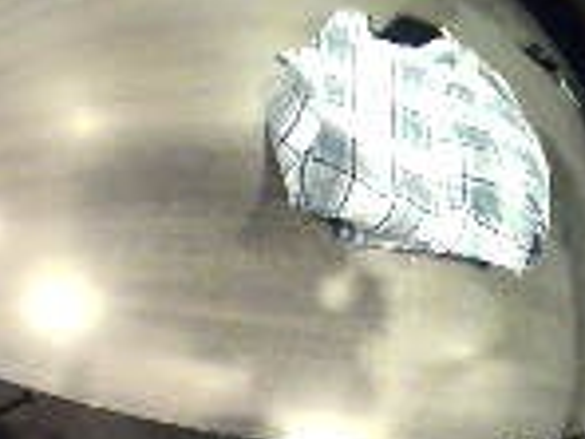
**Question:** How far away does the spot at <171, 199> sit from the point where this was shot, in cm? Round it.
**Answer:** about 26 cm

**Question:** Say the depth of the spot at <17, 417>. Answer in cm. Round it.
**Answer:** about 64 cm

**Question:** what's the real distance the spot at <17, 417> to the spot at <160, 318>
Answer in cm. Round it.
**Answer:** about 124 cm

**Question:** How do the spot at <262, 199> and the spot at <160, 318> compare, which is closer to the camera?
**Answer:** the spot at <160, 318>

